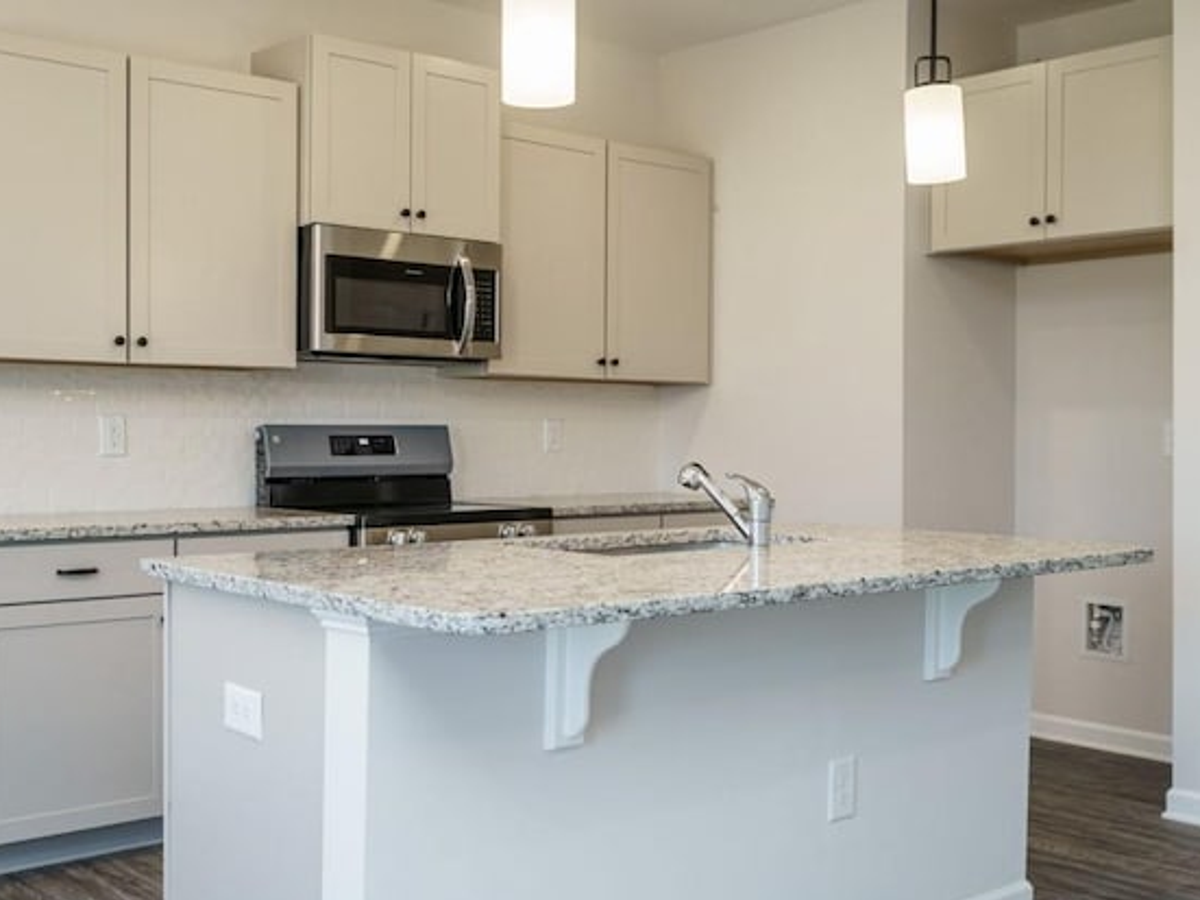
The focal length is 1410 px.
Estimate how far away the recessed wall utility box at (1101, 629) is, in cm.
502.0
